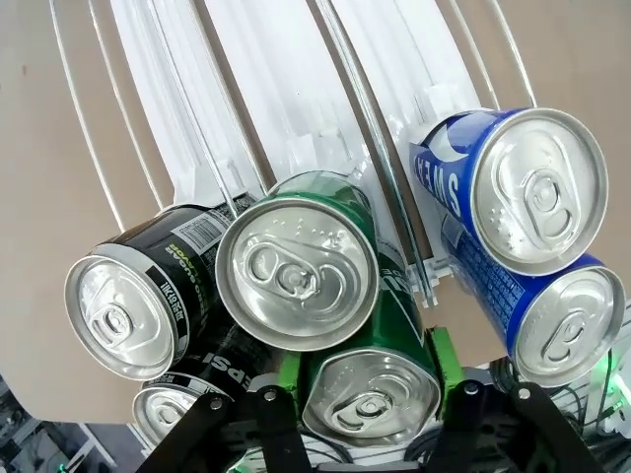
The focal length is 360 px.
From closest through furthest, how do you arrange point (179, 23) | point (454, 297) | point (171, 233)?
point (171, 233) → point (179, 23) → point (454, 297)

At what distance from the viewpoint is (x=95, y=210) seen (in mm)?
272

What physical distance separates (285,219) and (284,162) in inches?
5.35

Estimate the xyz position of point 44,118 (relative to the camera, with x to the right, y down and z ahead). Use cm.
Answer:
(-25.0, -11.3, 25.3)

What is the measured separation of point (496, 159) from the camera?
9.0 cm

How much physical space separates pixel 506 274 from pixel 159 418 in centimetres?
15.3

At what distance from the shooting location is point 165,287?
114 mm

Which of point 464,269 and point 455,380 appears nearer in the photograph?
point 455,380

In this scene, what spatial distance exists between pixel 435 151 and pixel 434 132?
0.021 metres

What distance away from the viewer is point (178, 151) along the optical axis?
23.8cm

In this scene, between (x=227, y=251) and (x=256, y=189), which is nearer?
(x=227, y=251)

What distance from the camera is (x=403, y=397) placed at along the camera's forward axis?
10.8 cm

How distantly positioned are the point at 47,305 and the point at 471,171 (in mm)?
419

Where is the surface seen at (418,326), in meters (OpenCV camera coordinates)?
(0.040, 0.033, 0.131)

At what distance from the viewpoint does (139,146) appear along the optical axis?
24.9 centimetres

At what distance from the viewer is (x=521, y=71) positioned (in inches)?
7.86

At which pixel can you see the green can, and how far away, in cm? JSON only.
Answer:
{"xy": [371, 398], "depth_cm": 10.9}

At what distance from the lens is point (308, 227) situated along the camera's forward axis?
103mm
